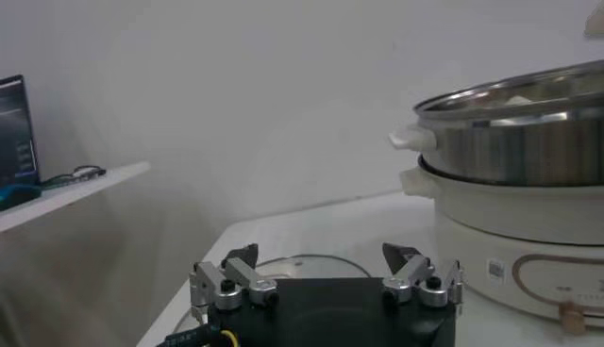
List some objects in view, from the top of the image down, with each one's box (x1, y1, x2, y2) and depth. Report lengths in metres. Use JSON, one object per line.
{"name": "stainless steel steamer pot", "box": [391, 60, 604, 187], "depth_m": 0.245}
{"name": "white electric cooker", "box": [390, 60, 604, 334], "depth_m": 0.271}

